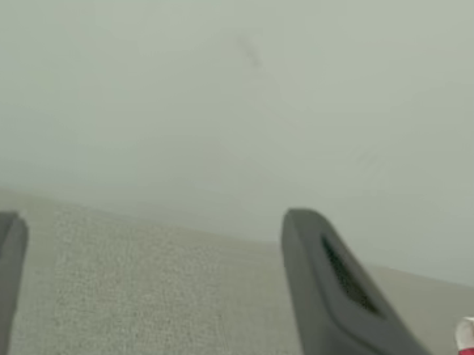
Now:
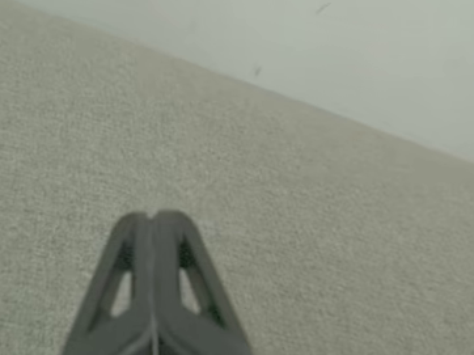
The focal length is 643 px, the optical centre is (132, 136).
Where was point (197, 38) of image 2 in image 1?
[250, 198]
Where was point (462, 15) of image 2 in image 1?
out of view
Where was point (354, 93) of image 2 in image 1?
[416, 232]
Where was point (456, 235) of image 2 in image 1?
out of view
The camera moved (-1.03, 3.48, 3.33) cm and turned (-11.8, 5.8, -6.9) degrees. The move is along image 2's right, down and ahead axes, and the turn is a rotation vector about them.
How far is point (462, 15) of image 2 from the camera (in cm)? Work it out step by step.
Match in image 1: out of view, so can't triangulate
Estimated depth ~ 61.6 cm
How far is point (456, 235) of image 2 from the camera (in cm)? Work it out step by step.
Match in image 1: out of view, so can't triangulate
Estimated depth ~ 31.5 cm
